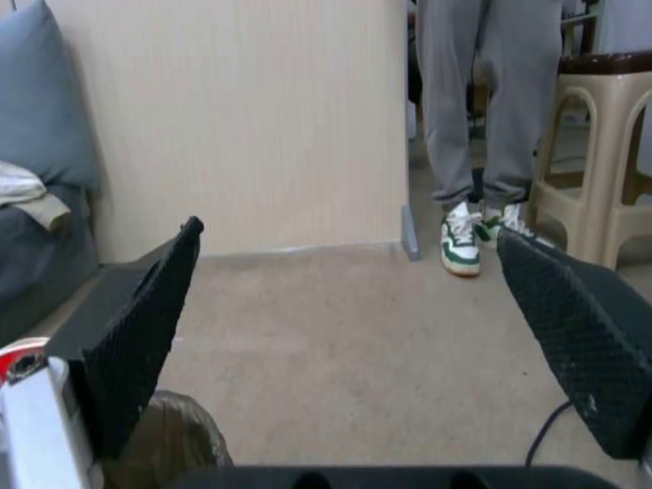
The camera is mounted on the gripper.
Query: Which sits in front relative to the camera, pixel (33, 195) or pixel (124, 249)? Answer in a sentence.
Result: The nearer to the camera, of pixel (33, 195) and pixel (124, 249), is pixel (33, 195).
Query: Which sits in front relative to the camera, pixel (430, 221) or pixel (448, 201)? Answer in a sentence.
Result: The nearer to the camera, of pixel (430, 221) and pixel (448, 201), is pixel (448, 201).
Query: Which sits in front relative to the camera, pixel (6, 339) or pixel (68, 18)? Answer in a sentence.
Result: The nearer to the camera, of pixel (6, 339) and pixel (68, 18), is pixel (6, 339).
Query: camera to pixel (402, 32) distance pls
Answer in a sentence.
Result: Along the camera's viewing axis, pixel (402, 32) is 108.5 centimeters out.
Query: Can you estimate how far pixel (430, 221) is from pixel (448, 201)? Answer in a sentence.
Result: From pixel (448, 201) to pixel (430, 221) it is 28.7 centimeters.
